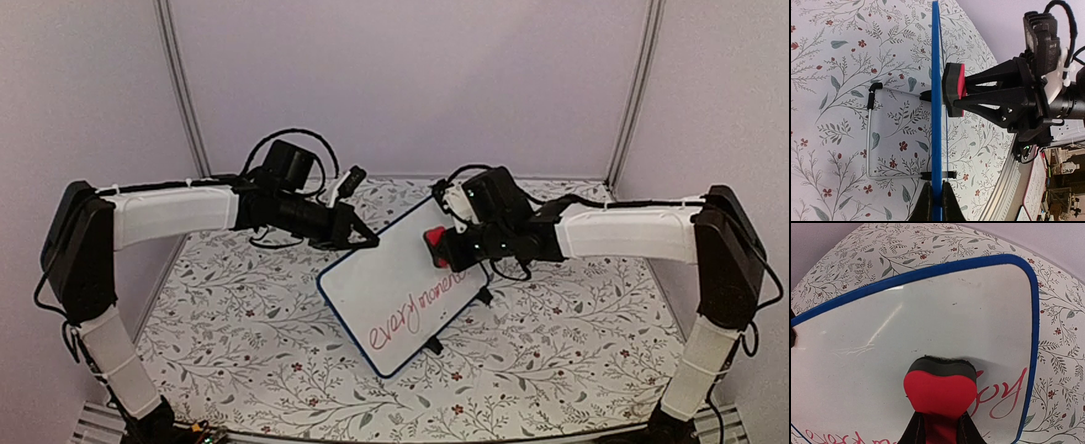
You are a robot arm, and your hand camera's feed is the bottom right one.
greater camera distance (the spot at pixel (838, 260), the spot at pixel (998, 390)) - the spot at pixel (838, 260)
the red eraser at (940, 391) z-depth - 0.075 m
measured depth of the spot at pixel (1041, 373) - 0.204 m
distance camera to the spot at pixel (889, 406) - 0.106 m
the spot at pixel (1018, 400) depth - 0.114 m
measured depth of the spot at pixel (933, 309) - 0.080 m
